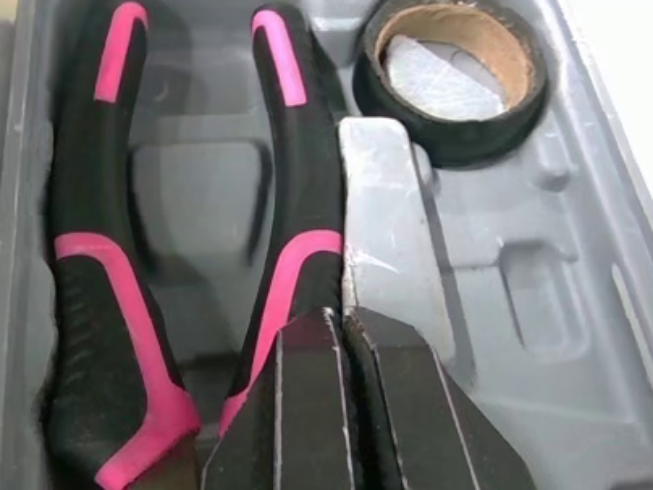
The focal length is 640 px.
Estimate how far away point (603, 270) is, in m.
0.116
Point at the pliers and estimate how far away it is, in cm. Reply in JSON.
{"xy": [107, 277], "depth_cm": 10.2}
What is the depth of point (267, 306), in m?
0.107
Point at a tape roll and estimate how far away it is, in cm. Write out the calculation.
Pixel: (458, 139)
Edge pixels: (373, 14), (530, 130)
Size in the image = √((530 - 373)² + (130 - 14)²) = 195 px
Actual size ≈ 3.9 cm
Depth = focal length · actual size / size in the image = 640 · 3.9 / 195 = 12.8 cm
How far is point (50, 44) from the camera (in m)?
0.120
